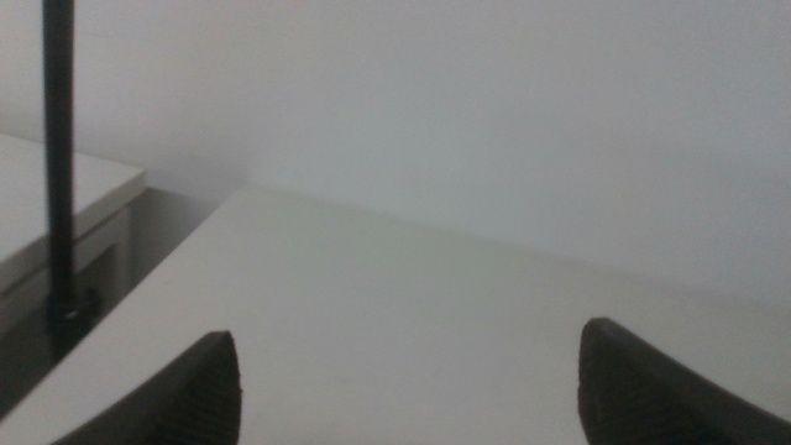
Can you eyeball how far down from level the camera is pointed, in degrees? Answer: around 24°
